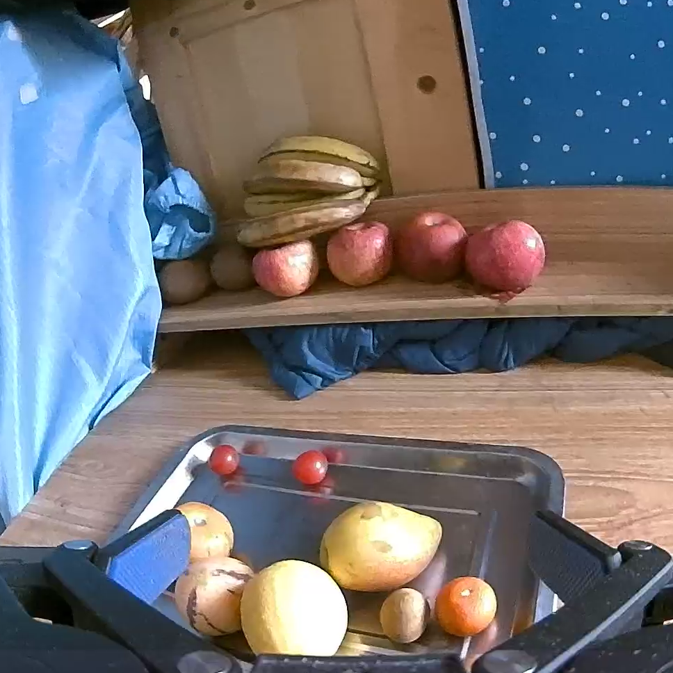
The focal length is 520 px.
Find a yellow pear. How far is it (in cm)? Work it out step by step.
Position in the image: (378, 545)
Edge pixels: (324, 532), (427, 566)
Apparent size = √((427 - 324)² + (566 - 532)²) = 108 px
Physical size ≈ 6.0 cm
Depth = focal length · physical size / apparent size = 520 · 6.0 / 108 = 28.9 cm
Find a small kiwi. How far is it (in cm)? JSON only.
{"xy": [402, 614], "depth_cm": 25.5}
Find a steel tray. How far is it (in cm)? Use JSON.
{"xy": [550, 477], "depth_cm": 32.1}
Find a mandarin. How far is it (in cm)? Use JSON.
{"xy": [465, 604], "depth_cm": 24.9}
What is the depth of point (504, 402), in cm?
41.9
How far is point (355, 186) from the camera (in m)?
0.466
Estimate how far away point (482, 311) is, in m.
0.428
